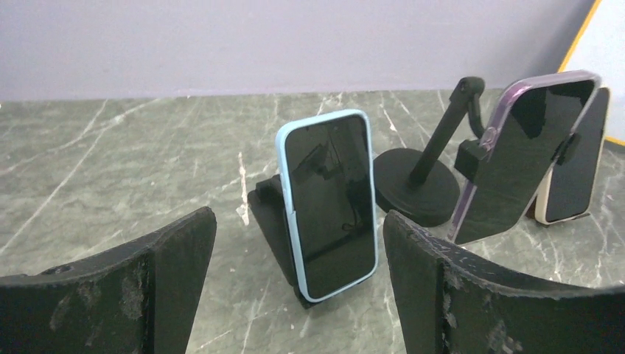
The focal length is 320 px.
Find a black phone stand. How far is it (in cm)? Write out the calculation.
Pixel: (265, 198)
Edge pixels: (261, 181), (295, 296)
Apparent size = √((295 - 261)² + (296 - 181)²) = 120 px
Physical size ≈ 11.8 cm
Distance = focal length × physical size / apparent size = 320 × 11.8 / 120 = 31.5 cm
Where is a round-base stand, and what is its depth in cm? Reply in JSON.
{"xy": [424, 202], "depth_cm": 35.9}
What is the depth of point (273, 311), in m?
0.28
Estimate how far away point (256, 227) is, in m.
0.33
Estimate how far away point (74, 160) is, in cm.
35.1
